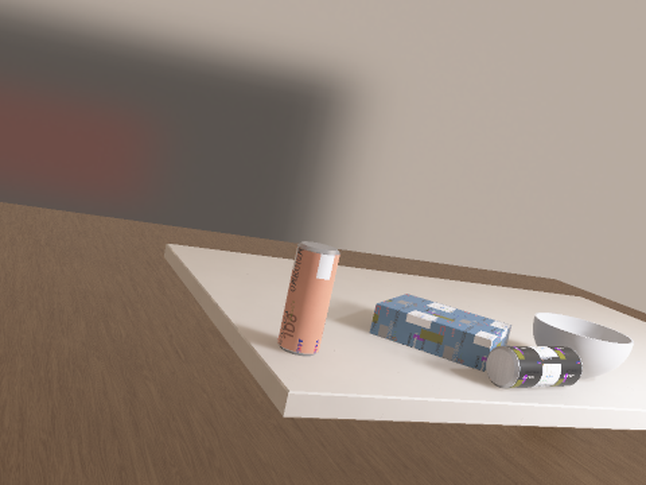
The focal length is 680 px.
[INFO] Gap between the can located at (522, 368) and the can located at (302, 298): 0.22 m
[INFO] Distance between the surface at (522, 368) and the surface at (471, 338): 0.09 m
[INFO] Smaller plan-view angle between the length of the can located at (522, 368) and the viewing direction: 55°
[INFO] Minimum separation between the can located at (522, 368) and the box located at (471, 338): 0.02 m
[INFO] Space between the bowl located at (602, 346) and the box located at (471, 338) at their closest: 0.03 m
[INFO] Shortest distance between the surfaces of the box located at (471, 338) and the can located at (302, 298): 0.15 m
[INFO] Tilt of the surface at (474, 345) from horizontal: 90°
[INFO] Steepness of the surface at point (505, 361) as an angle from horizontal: 89°
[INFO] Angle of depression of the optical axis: 8°
